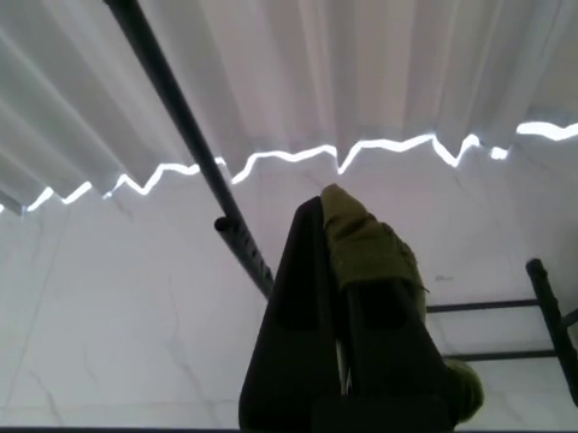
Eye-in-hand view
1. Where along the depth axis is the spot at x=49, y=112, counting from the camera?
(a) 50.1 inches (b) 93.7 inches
a
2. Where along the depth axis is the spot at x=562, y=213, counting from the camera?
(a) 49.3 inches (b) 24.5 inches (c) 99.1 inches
a
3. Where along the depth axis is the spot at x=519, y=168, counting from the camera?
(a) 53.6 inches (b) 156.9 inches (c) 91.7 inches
a
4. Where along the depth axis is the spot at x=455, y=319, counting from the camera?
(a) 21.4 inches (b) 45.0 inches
b
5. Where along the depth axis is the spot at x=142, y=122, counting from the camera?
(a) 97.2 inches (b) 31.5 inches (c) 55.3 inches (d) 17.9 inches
c
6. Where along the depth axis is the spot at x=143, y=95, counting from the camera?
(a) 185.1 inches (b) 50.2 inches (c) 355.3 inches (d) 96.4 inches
b
